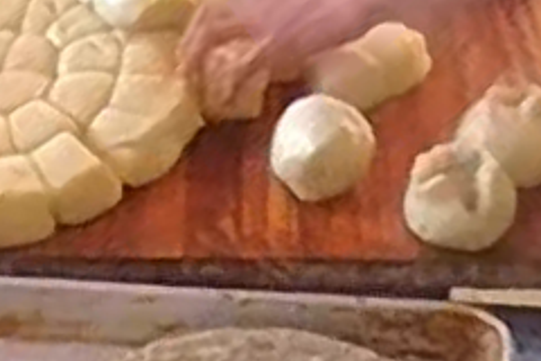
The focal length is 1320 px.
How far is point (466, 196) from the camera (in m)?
0.905
